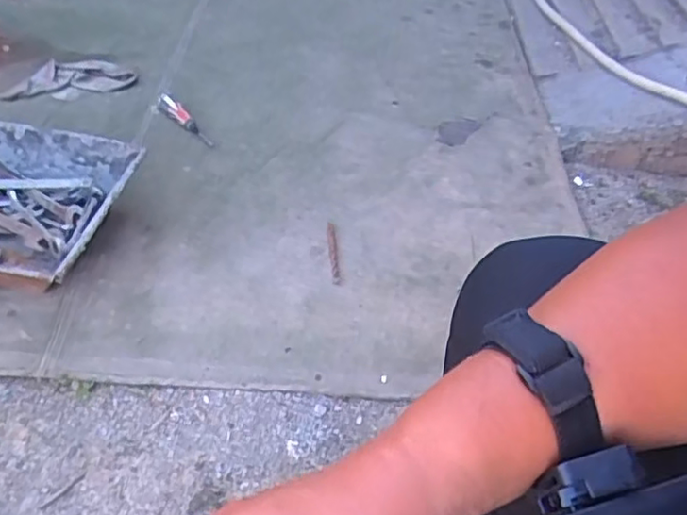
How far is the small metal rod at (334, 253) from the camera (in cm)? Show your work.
Opposite edges: (330, 222), (337, 284)
Actual span ≈ 9.9 cm
Span in pixels = √((337 - 330)² + (284 - 222)²) = 62 px
Focal length ≈ 640 px
Distance = focal length · actual span / span in pixels = 640 · 9.9 / 62 = 102.2 cm
